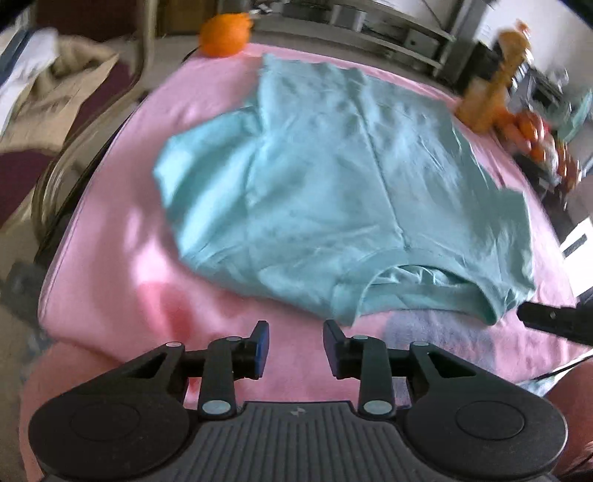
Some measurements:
I'm wondering how far the light teal T-shirt @ <333, 184> is from pixel <403, 142>. In centimeters, please. Answer in JSON.
Answer:
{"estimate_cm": 16.1}
